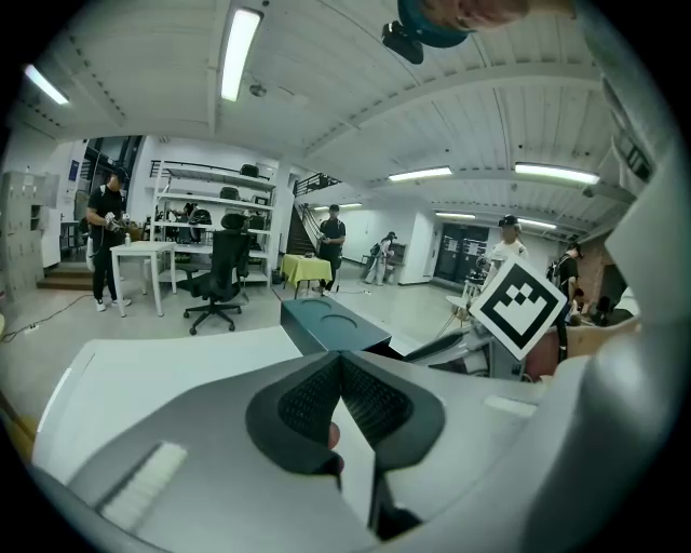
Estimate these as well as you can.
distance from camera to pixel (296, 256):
2.783 m
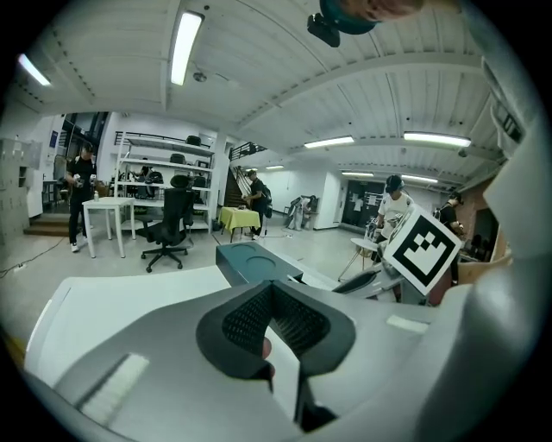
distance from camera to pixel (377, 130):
2.068 m
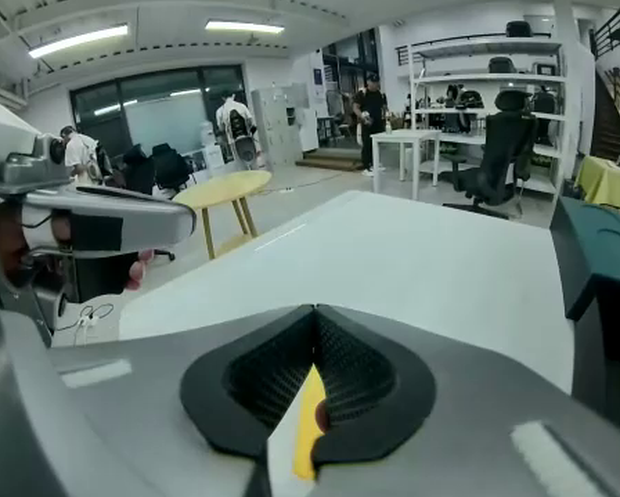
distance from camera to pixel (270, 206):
2.730 m
